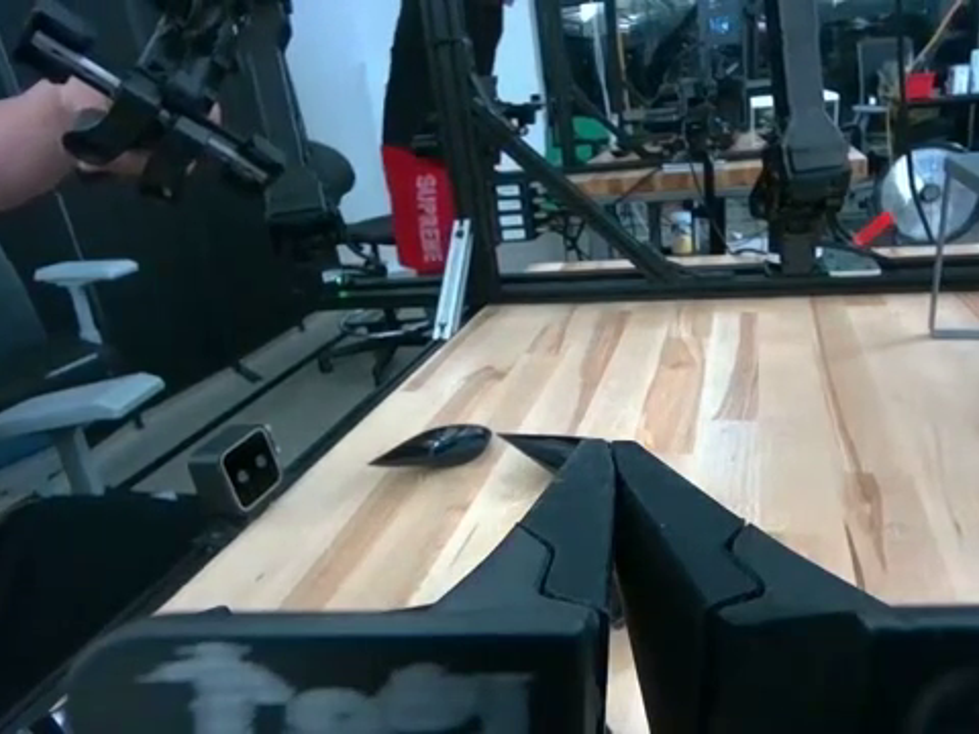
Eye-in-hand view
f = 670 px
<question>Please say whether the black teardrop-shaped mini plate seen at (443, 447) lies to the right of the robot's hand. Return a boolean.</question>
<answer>false</answer>
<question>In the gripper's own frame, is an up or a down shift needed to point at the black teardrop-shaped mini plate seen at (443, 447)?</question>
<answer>Shift down.</answer>
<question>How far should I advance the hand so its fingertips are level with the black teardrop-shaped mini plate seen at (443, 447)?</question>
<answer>12.7 in or so.</answer>
